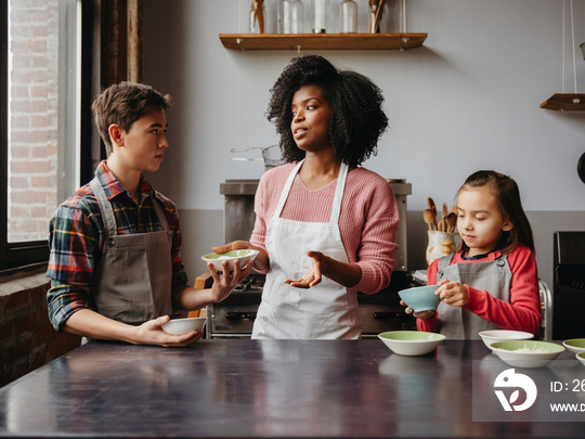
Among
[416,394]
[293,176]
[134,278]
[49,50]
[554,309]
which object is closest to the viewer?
[416,394]

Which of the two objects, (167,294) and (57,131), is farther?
(57,131)

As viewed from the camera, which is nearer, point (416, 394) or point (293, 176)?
point (416, 394)

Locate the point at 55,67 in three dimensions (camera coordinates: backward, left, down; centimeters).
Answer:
(-263, 108, -69)

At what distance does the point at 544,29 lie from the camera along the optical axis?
330 centimetres

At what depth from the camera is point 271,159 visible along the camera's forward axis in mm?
3151

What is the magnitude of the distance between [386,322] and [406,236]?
0.71 meters

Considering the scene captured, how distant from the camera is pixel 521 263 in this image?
176 cm

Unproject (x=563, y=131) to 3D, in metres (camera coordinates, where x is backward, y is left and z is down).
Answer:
(-3.29, -1.57, -0.51)

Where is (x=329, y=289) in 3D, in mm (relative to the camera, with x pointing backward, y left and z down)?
(-1754, -116, 218)

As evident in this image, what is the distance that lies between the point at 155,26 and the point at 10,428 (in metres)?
2.86

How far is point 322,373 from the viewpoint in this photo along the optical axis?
120 centimetres

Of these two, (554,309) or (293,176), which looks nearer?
(293,176)

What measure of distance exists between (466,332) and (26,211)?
5.85 ft

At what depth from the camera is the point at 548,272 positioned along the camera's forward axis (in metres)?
3.29

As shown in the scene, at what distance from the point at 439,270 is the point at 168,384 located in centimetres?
110

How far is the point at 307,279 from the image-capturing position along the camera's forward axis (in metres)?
1.48

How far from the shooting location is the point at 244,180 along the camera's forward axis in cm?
304

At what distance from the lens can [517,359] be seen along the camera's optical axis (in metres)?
1.14

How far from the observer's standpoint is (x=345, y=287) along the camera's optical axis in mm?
1745

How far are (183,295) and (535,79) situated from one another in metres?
2.55

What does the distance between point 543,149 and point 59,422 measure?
310cm

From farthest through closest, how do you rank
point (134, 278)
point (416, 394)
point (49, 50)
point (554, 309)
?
1. point (554, 309)
2. point (49, 50)
3. point (134, 278)
4. point (416, 394)
